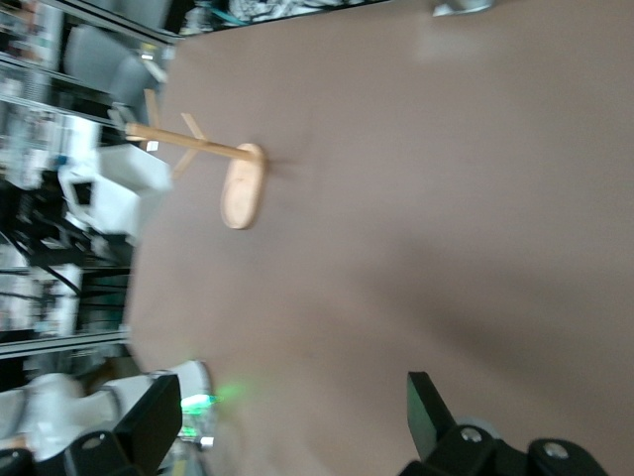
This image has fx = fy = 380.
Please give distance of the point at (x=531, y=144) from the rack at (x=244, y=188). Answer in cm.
Between the point at (x=531, y=144) and the rack at (x=244, y=188), the distance is 68.0 cm.
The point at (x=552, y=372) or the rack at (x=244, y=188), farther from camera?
When the point at (x=552, y=372) and the rack at (x=244, y=188) are compared by camera distance, the farther is the rack at (x=244, y=188).
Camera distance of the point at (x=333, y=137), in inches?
The point at (x=333, y=137) is at a depth of 30.3 in.
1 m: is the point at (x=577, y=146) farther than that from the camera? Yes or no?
no
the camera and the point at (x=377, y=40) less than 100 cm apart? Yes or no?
yes
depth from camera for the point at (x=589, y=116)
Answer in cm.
The camera is separated from the point at (x=589, y=116) by 45.2 cm.
